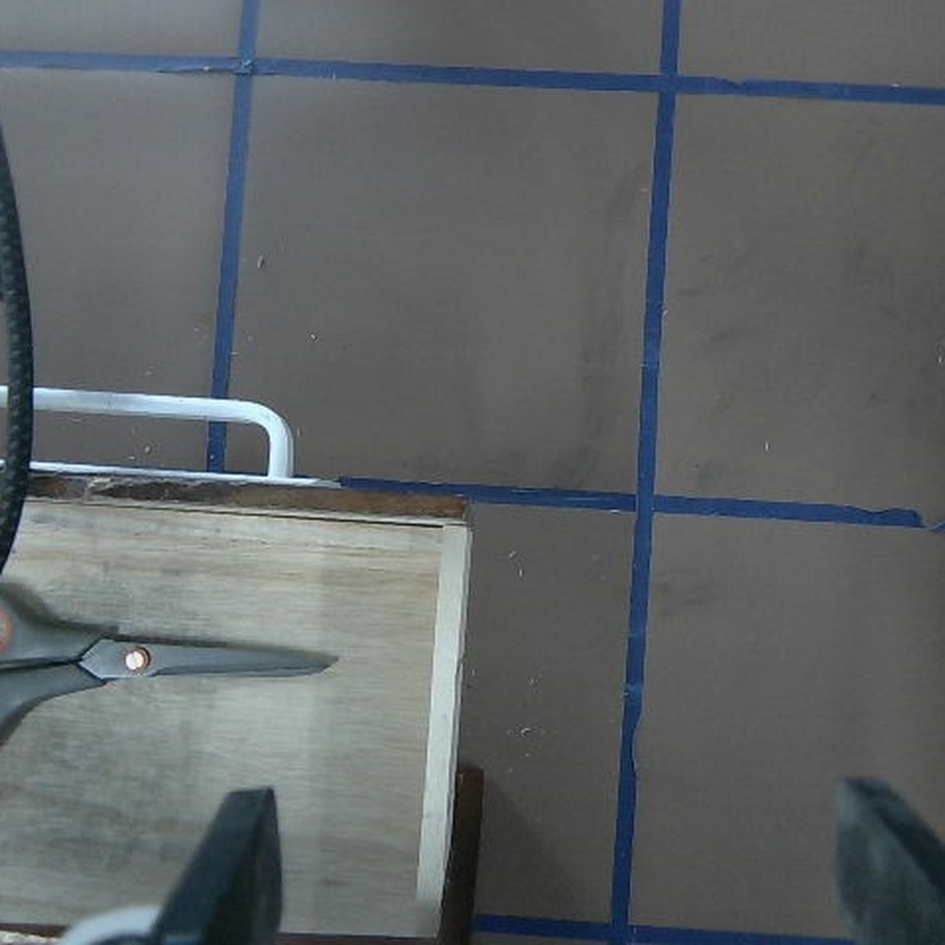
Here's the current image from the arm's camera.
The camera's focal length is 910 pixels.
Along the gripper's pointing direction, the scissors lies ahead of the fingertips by 8.5 inches.
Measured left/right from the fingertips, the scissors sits 8.1 inches to the left.
